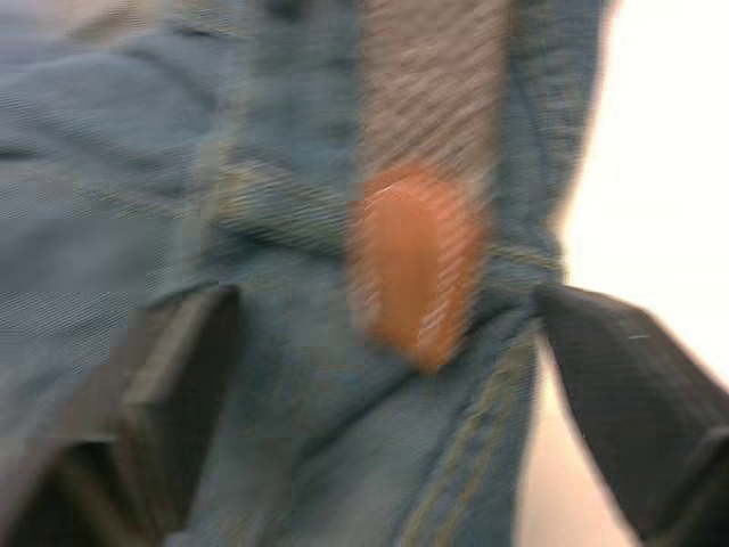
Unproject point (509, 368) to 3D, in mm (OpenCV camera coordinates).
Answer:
(34, 23, 106)

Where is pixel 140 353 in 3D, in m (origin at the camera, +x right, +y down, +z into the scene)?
(-0.032, 0.012, 0.065)

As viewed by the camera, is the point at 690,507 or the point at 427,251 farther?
the point at 427,251

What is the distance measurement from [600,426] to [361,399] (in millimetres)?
51

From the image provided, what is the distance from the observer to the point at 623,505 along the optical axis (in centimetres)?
7.0

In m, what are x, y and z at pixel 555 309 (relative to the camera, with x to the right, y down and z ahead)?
(0.040, 0.008, 0.093)

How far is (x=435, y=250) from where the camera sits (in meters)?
0.095

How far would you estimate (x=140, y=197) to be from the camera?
111mm

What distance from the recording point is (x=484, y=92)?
9.5 centimetres

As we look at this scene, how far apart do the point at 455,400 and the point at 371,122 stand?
6.7cm

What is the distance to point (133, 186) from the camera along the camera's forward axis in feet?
0.368

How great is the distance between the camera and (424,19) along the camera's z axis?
100 millimetres

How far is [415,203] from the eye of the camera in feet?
0.318

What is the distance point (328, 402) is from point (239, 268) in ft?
0.123

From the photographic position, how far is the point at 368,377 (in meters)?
0.107

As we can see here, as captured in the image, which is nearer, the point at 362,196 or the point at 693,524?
the point at 693,524

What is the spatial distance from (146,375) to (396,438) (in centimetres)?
6.4

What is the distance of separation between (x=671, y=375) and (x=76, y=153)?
13.5 centimetres

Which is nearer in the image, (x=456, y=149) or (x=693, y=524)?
(x=693, y=524)

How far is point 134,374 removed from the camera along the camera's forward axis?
0.062m

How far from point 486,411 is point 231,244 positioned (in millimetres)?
72
